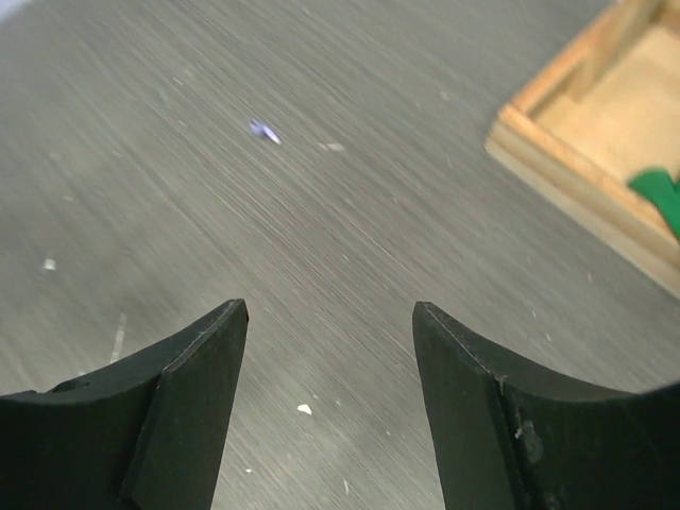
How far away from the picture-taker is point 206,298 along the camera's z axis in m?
0.369

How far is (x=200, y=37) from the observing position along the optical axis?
462 mm

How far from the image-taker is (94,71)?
0.461 m

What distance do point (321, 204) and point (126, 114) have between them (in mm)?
238

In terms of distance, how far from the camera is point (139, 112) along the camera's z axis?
0.438m

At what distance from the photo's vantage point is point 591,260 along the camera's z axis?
34.8cm

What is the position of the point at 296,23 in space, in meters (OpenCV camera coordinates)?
(-0.041, -0.260, 0.456)

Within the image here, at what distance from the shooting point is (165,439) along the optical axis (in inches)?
3.22

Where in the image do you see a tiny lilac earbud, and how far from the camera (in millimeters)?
[265,132], 414 millimeters

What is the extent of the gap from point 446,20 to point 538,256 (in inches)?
10.65

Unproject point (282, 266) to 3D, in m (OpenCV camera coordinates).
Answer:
(-0.046, 0.006, 0.372)

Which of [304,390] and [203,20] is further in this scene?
[203,20]

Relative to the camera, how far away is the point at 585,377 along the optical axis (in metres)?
0.322

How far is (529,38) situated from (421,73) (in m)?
0.118

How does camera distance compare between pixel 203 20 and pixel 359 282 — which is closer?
pixel 359 282

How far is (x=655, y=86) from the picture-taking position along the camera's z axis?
38.7 centimetres

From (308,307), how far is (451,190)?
0.166 meters

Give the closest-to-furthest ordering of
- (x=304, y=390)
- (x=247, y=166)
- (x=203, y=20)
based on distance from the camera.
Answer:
(x=304, y=390), (x=247, y=166), (x=203, y=20)
